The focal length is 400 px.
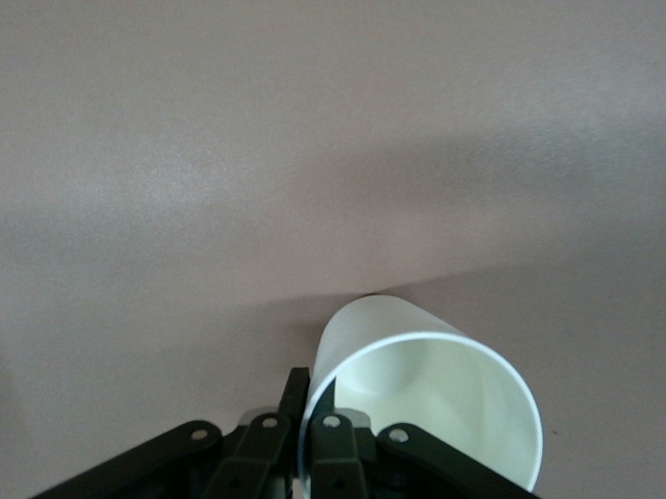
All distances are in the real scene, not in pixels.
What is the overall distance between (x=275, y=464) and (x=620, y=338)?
18.7 cm

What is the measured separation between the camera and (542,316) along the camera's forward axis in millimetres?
199

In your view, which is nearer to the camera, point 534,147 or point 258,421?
point 258,421

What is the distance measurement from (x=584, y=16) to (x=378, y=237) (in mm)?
131

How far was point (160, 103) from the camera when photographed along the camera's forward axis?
0.185 metres

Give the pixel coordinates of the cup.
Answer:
(416, 417)

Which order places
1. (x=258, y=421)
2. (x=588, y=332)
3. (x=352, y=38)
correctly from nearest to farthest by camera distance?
1. (x=258, y=421)
2. (x=352, y=38)
3. (x=588, y=332)

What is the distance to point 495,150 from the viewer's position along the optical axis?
185 millimetres

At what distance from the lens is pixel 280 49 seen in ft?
0.590

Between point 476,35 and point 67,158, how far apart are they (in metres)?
0.197

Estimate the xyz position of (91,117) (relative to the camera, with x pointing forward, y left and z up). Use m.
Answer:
(0.187, 0.115, 0.064)

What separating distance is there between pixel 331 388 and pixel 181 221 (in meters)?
0.110

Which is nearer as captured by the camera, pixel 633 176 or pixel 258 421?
pixel 258 421

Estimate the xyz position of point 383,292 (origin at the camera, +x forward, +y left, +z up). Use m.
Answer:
(0.198, -0.023, -0.019)

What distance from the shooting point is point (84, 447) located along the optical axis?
8.59 inches

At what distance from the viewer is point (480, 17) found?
0.575 feet

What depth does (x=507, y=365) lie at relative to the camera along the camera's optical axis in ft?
0.443

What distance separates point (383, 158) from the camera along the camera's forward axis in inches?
7.36
